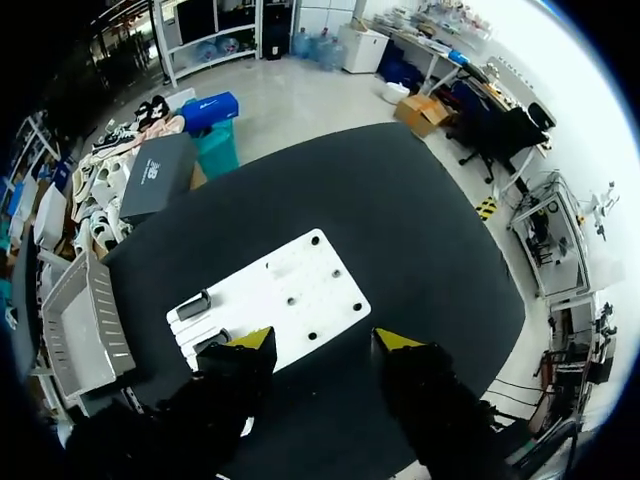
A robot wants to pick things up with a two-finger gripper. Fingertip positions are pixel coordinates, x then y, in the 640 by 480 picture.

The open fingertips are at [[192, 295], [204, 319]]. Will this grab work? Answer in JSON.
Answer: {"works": true}

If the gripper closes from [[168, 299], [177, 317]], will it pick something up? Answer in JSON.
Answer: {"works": false, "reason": "slips"}

